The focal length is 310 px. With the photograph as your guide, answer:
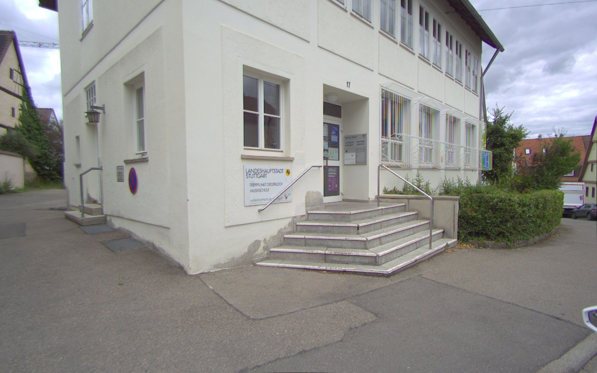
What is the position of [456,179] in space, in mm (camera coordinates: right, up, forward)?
(6515, 367, 12820)

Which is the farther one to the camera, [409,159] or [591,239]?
[591,239]

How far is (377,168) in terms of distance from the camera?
823 cm

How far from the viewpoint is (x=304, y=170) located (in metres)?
6.15

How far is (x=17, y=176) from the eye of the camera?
2373 cm

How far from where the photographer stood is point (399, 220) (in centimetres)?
688

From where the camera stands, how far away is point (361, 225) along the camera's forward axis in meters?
5.75

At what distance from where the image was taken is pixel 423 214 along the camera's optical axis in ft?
24.2

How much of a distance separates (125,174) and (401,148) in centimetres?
761

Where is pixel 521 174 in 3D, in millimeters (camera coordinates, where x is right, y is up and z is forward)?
(12110, 774, 16802)

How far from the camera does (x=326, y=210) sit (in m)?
6.02

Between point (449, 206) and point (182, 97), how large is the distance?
6.02m

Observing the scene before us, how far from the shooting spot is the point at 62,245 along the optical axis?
17.3ft

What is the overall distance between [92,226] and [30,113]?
32.2 m

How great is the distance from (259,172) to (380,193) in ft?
13.0

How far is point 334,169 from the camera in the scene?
8.35 metres

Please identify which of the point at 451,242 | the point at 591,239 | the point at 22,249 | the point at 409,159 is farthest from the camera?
the point at 591,239

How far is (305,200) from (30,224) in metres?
6.41

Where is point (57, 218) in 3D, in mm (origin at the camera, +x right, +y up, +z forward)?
(-6121, -730, 7695)

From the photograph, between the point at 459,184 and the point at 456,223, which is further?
the point at 459,184

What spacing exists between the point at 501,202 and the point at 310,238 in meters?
4.88

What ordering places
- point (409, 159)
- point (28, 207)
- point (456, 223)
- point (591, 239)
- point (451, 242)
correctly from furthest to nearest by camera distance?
point (28, 207), point (591, 239), point (409, 159), point (456, 223), point (451, 242)

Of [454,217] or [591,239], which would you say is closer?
[454,217]
